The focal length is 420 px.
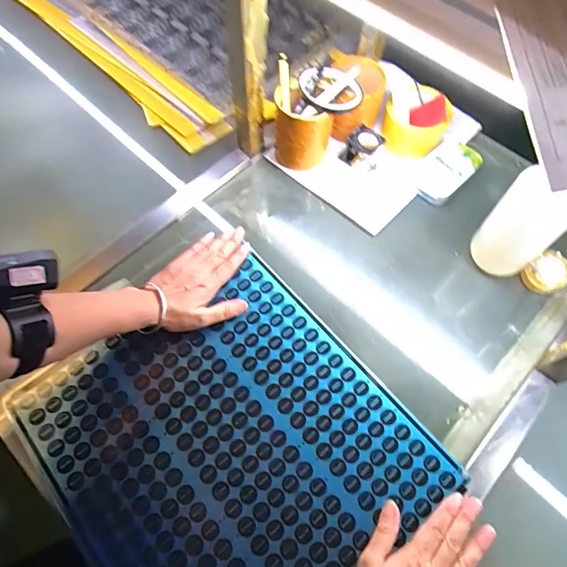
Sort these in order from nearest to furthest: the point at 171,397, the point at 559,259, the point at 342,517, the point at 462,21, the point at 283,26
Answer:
the point at 462,21
the point at 342,517
the point at 171,397
the point at 559,259
the point at 283,26

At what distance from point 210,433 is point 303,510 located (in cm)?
12.6

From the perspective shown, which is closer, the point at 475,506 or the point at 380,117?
the point at 475,506

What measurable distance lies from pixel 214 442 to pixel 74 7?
2.828 ft

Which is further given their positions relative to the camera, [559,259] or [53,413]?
[559,259]

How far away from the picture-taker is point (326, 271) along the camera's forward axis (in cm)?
58.5

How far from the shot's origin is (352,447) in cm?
46.2

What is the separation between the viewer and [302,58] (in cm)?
76.7

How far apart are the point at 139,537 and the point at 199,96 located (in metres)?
0.622

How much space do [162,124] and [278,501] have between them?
0.565m

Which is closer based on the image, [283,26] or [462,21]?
[462,21]

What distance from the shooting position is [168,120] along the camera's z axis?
67.4 cm

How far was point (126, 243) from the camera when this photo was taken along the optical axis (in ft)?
1.905

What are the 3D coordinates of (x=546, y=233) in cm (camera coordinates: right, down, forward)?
(30.0, -5.7, 48.1)

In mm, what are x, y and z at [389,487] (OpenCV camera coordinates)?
(111, 214, 443)

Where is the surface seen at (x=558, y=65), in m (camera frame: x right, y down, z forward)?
(0.182, -0.144, 0.279)

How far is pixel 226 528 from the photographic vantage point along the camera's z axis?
425 mm

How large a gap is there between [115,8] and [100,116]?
0.407 metres

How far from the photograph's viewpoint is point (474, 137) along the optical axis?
67.3 centimetres

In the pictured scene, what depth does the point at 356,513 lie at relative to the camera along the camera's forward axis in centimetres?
43.4

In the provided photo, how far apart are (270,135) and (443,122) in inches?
10.38

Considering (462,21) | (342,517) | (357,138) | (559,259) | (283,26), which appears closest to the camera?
(462,21)

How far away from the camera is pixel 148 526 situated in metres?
0.427
